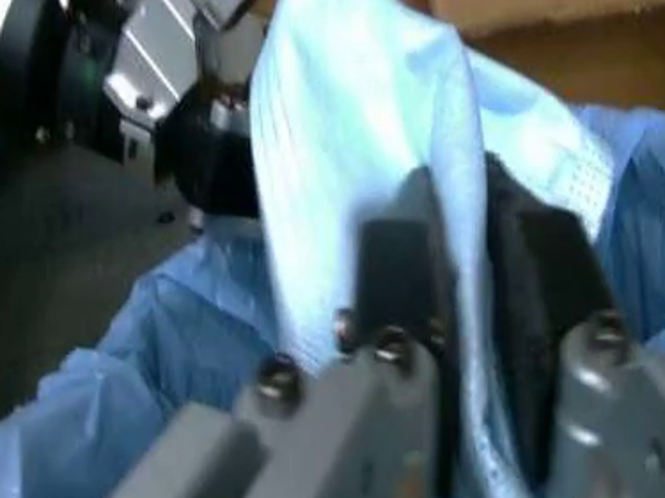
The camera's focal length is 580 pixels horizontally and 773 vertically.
The distance from the camera to the spot at pixel <86, 2> is 234 millimetres.
The direct distance between the spot at pixel <86, 71> and the spot at pixel <57, 210> works out to 1040 millimetres.
The spot at pixel <219, 169> lies at roughly 223 millimetres from the camera.
The spot at pixel <86, 71> appears at a camera distance of 232 millimetres.
Out of the spot at pixel <497, 194> and the spot at pixel <57, 210>, the one further from the camera is the spot at pixel <57, 210>.
